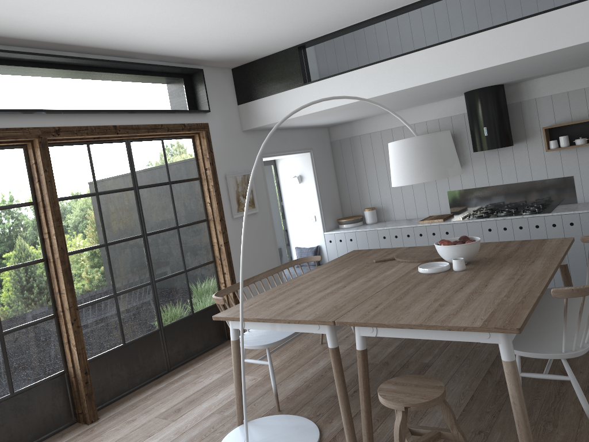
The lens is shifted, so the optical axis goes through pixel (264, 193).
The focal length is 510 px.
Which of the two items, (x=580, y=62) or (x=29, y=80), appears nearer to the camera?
(x=29, y=80)

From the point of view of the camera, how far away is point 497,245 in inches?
158

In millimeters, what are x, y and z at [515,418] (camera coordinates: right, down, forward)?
(1148, 1027, 2328)

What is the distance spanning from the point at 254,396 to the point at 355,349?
1.05 meters

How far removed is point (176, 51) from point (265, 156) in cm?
179

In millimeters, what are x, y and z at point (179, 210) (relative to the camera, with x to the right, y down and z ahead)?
(-838, 162, 4954)

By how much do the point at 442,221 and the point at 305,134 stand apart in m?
2.03

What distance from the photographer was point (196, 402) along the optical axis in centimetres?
387

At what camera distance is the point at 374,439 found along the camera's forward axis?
2925mm

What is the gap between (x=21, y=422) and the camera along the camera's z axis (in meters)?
3.56

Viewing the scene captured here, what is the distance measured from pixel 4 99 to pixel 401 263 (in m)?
3.24

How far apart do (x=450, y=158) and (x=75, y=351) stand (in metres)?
2.99

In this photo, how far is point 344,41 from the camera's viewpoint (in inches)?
191

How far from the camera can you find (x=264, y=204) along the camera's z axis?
5.79 meters

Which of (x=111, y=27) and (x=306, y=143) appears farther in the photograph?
(x=306, y=143)

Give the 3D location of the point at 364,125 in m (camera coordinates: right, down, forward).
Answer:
(1.33, -0.91, 6.81)

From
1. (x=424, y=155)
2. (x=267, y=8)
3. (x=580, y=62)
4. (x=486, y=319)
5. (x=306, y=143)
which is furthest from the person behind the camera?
(x=306, y=143)

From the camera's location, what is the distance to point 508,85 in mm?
5703

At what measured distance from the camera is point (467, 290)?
292 centimetres

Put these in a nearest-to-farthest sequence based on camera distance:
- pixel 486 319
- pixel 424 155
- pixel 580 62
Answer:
pixel 486 319 < pixel 424 155 < pixel 580 62

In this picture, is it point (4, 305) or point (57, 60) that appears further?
point (57, 60)

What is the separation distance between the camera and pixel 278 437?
3.11m

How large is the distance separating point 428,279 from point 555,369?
3.47 ft
